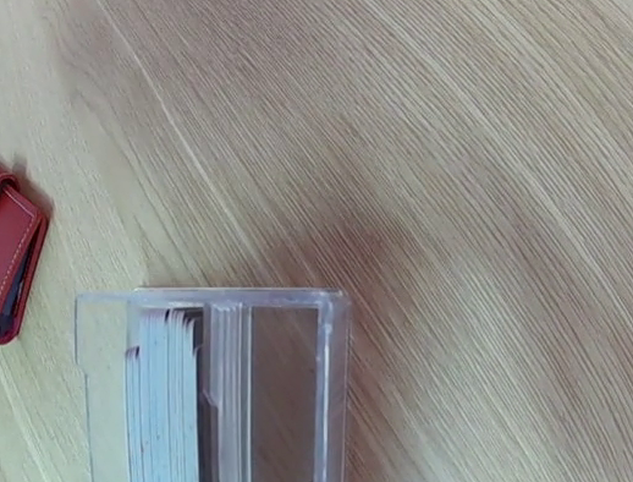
What depth does the camera see point 306,283 at?

17.0 centimetres.

How much more distant than point 588,350 is point 39,31?

14.3 centimetres.

distance point 39,31 and point 588,350

33.8 centimetres.

How far back from the lens is point 554,278?

13.6 centimetres.

Work out how far point 203,284 is from the camera's viewpoint.

18.8 centimetres.

